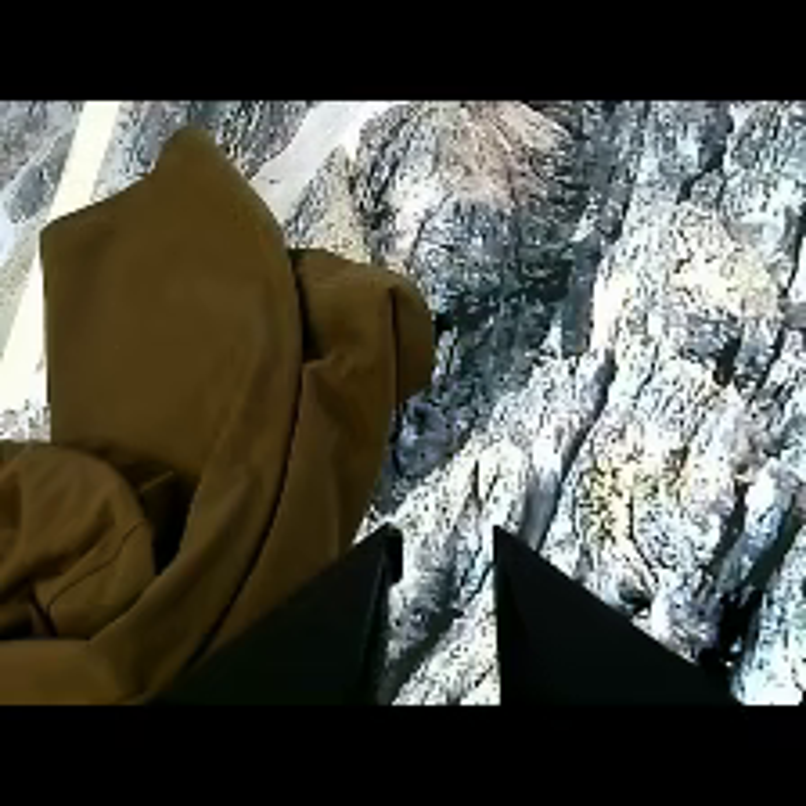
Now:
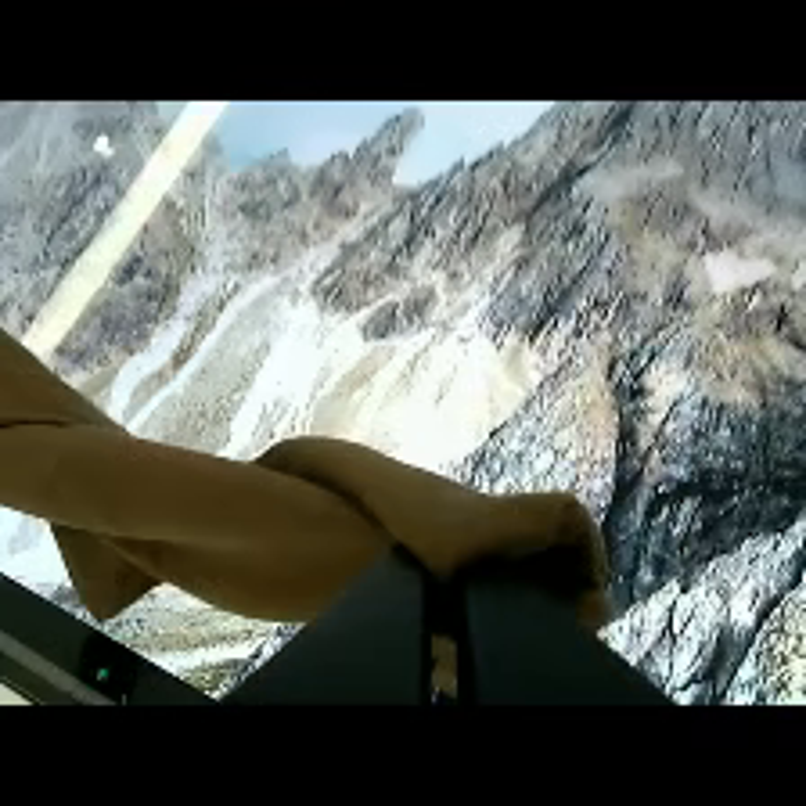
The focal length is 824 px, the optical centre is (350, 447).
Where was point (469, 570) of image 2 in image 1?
on the gripper
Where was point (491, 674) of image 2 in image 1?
on the gripper
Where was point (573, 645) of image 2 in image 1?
on the gripper
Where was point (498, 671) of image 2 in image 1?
on the gripper
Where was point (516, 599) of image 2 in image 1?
on the gripper
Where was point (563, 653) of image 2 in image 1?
on the gripper
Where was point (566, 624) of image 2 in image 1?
on the gripper
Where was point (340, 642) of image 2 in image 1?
on the gripper
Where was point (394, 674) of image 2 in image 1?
on the gripper
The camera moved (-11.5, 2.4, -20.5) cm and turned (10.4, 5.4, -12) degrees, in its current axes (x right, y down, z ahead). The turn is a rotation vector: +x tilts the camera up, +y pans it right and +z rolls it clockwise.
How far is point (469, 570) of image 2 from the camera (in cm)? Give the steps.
Match in image 1: it moves with the camera, so can't triangulate
Estimated depth ≈ 14.1 cm
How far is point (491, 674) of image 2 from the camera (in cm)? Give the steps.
Match in image 1: it moves with the camera, so can't triangulate
Estimated depth ≈ 11.0 cm
